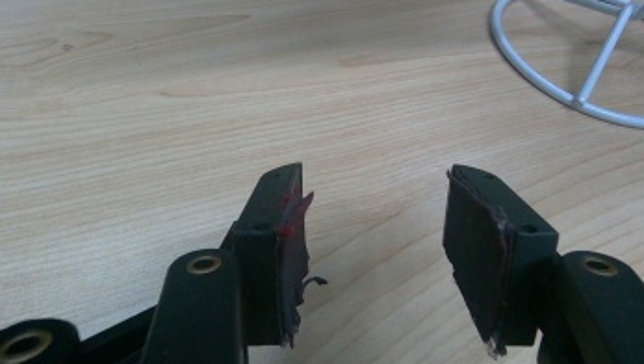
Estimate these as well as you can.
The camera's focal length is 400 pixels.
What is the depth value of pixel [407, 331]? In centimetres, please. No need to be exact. 13
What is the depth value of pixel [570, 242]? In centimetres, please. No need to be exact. 16
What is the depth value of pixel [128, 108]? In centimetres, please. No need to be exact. 18
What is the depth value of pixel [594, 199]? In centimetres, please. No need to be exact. 17
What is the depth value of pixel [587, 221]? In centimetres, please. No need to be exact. 17
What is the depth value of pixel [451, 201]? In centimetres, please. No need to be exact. 10
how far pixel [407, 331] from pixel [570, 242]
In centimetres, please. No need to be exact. 8
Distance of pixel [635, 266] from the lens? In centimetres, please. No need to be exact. 15
